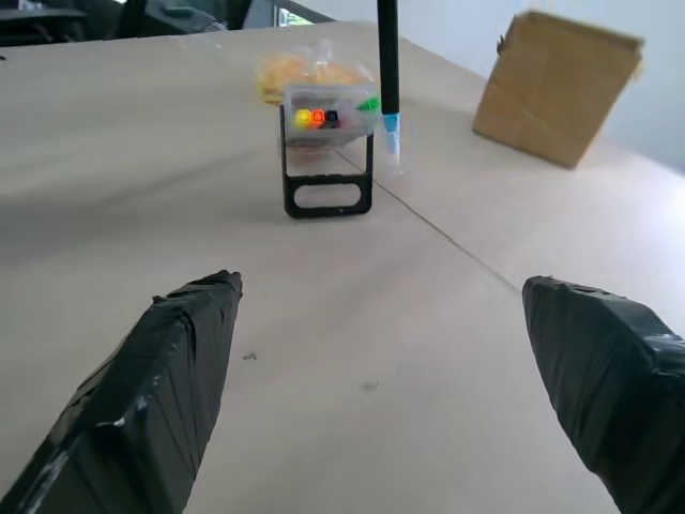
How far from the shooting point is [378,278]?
293 millimetres

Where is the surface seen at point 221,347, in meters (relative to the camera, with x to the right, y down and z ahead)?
(-0.024, 0.019, 0.086)

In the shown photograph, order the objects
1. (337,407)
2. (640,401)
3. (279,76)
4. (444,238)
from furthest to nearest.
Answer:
(279,76), (444,238), (337,407), (640,401)

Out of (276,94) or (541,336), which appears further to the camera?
(276,94)

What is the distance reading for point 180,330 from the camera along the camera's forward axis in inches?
2.70

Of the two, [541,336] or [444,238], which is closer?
[541,336]

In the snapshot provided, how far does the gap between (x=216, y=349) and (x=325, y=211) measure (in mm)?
258

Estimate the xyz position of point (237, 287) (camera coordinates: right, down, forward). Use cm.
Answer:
(-2.3, 0.7, 9.8)

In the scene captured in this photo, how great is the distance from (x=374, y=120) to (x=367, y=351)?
18.1 cm

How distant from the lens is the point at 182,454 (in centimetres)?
6.7

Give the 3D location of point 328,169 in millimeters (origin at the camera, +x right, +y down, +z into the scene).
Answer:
(-8, -82, 399)

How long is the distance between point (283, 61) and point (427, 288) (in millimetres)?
340

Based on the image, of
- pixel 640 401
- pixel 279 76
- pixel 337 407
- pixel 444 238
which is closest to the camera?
pixel 640 401

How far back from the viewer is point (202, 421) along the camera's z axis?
0.247 ft

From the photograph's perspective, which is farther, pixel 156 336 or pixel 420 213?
pixel 420 213

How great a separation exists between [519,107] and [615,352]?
46.9 cm

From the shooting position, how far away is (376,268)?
302 millimetres

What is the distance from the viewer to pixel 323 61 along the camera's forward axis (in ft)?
1.645

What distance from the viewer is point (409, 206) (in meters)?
0.376

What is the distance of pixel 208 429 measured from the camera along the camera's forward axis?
0.078 metres

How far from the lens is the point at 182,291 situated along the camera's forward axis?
8.3 cm

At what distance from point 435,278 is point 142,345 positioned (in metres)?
0.261

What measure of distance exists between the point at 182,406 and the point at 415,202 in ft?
1.103
